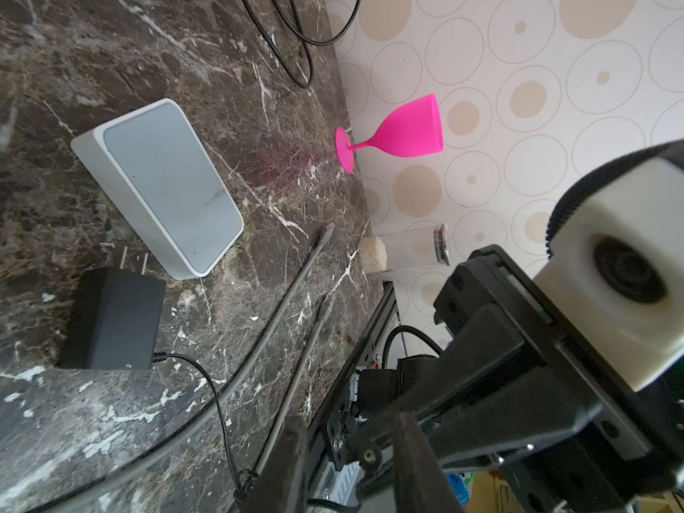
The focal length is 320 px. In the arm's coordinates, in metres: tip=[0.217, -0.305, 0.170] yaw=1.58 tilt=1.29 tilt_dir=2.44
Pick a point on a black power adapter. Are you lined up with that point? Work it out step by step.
Black power adapter: at (113, 323)
Where the gripper would land if it went straight down: (36, 413)
Gap right in the picture ≈ 0.010 m
Gap up in the picture ≈ 0.040 m
Picture right, in the arm's axes = (cos(yaw), sin(yaw)) = (cos(1.58), sin(1.58)) = (-0.009, 1.000)
Picture up, in the arm's axes = (-sin(yaw), cos(yaw)) = (-1.000, -0.009)
Move = gap right · picture right + gap up · picture up = 0.010 · (-0.009, 1.000) + 0.040 · (-1.000, -0.009) = (-0.040, 0.010) m
New position = tip + move = (0.217, -0.305) + (-0.040, 0.010) = (0.177, -0.295) m
Distance to move = √((-0.040)² + 0.010²) = 0.041 m
Lined up (within 0.02 m)? 0.041 ≥ 0.02, so no
